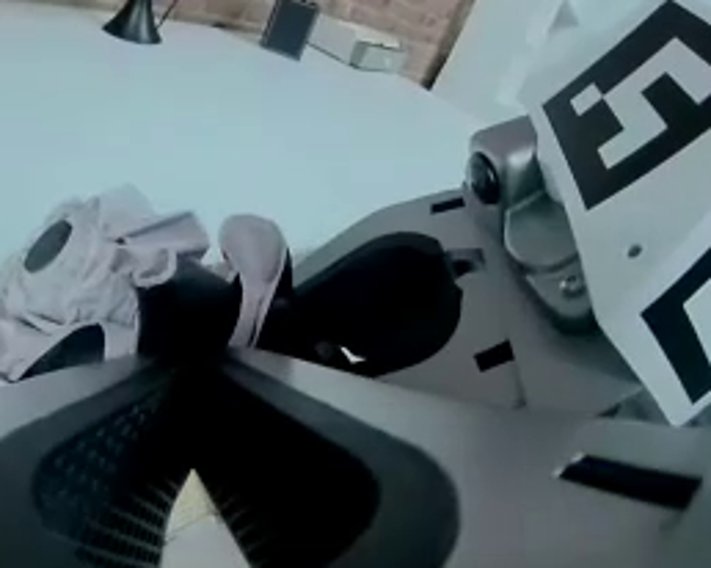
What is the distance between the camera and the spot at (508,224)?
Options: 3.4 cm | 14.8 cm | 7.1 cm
14.8 cm
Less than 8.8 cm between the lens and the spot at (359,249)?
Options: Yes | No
No
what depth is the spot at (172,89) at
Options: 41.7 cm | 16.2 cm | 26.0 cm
41.7 cm
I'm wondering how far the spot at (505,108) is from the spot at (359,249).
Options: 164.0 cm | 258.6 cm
164.0 cm
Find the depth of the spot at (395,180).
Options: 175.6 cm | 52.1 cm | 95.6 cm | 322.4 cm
52.1 cm
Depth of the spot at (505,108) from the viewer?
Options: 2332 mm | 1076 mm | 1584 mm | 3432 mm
1584 mm
